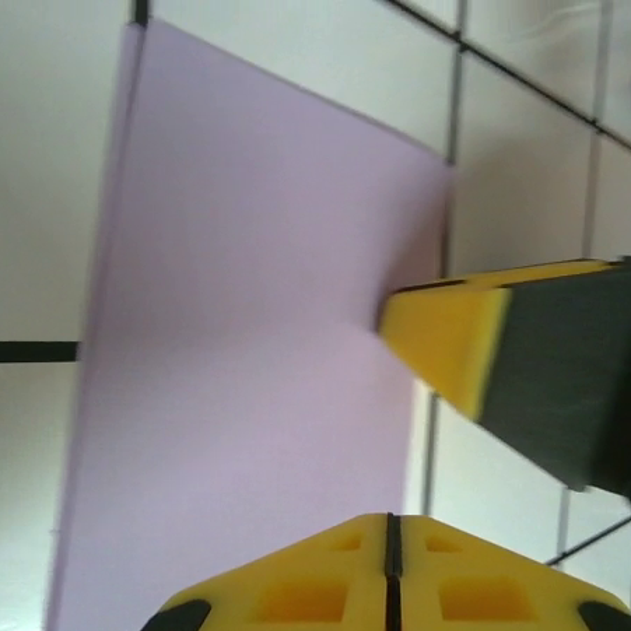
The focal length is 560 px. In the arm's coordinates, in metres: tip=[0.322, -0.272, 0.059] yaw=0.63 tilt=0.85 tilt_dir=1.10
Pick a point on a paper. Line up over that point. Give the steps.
Paper: pixel (249, 350)
Spot straight below the gripper: (228, 462)
Error right in the picture ≈ 0.007 m
Error up in the picture ≈ 0.026 m
Picture right, in the arm's axes = (cos(yaw), sin(yaw)) = (cos(0.63), sin(0.63)) = (0.808, 0.589)
Picture up, in the arm's axes = (-sin(yaw), cos(yaw)) = (-0.589, 0.808)
Move = error right · picture right + error up · picture up = 0.007 · (0.808, 0.589) + 0.026 · (-0.589, 0.808) = (-0.010, 0.025) m
Target = tip + move = (0.322, -0.272) + (-0.010, 0.025) = (0.312, -0.247) m
Length of the move = √((-0.010)² + 0.025²) = 0.027 m
Already lined up (within 0.02 m)? 0.027 ≥ 0.02, so no
